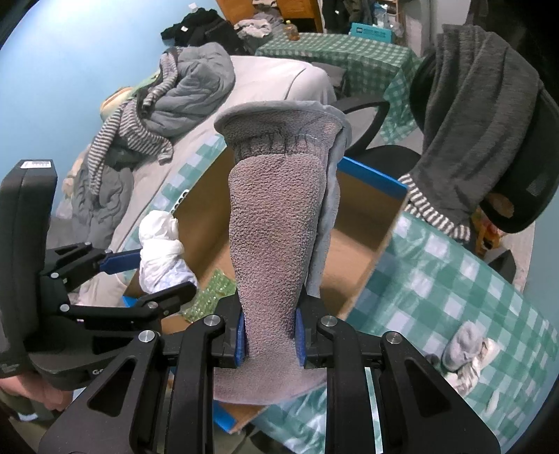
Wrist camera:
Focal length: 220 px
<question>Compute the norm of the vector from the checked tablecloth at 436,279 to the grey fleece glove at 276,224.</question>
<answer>27.2 cm</answer>
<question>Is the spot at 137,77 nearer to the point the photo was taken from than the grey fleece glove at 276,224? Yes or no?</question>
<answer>no</answer>
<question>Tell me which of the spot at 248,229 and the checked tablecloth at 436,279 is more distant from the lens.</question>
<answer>the checked tablecloth at 436,279</answer>
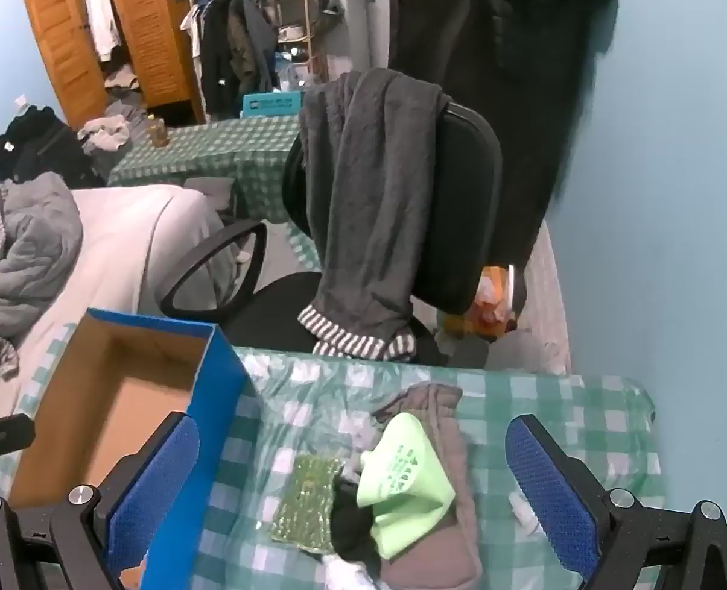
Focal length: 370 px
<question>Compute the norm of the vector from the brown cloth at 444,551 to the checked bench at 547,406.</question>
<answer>22.9 cm</answer>
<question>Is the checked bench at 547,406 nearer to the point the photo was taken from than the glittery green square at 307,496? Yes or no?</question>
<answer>no</answer>
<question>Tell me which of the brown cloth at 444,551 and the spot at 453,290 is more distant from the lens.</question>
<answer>the spot at 453,290</answer>
